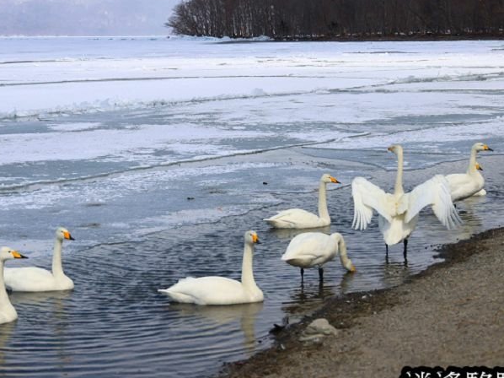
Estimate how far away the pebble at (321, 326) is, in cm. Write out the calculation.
Endpoints: (306, 328), (338, 331)
True size ~ 19.6 cm
Size in the image = sqrt((338 - 306)**2 + (331 - 328)**2) = 32 px
Focal length ~ 980 px
Distance = focal length * true size / size in the image = 980 * 19.6 / 32 = 600.2 cm
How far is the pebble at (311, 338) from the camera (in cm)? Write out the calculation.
Endpoints: (299, 337), (327, 335)
True size ~ 16.7 cm
Size in the image = sqrt((327 - 299)**2 + (337 - 335)**2) = 28 px
Distance = focal length * true size / size in the image = 980 * 16.7 / 28 = 584.5 cm
